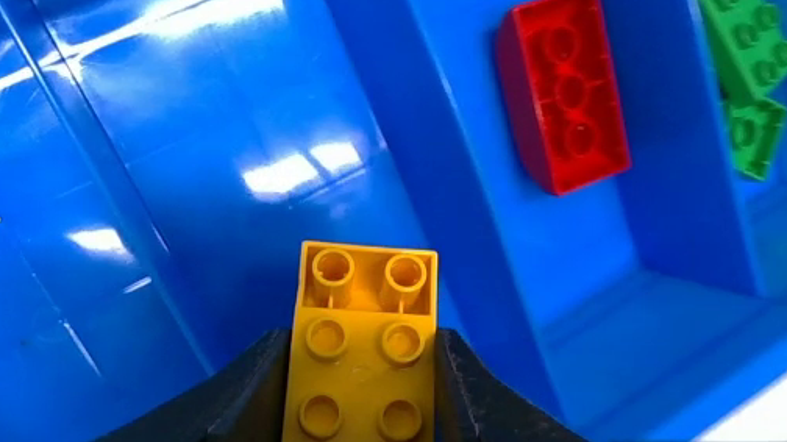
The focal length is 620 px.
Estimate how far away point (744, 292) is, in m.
0.210
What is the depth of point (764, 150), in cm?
25.2
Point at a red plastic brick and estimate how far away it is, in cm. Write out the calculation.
Position in the image: (567, 88)
Edges: (504, 103), (616, 81)
Size in pixels = √((616 - 504)² + (103 - 81)²) = 114 px
True size ≈ 3.8 cm
Depth = focal length × true size / size in pixels = 620 × 3.8 / 114 = 20.7 cm
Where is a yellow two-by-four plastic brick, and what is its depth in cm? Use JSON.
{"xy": [358, 400], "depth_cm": 12.8}
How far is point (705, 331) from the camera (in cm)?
20.0
